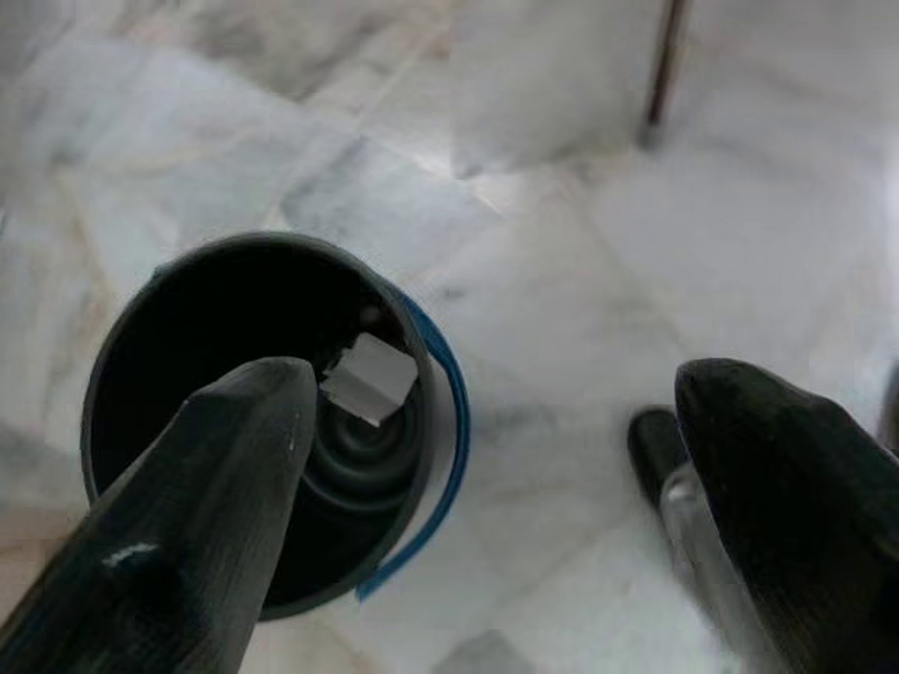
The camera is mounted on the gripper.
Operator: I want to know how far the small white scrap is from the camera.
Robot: 69.5 centimetres.
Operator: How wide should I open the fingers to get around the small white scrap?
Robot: 9.5 centimetres.
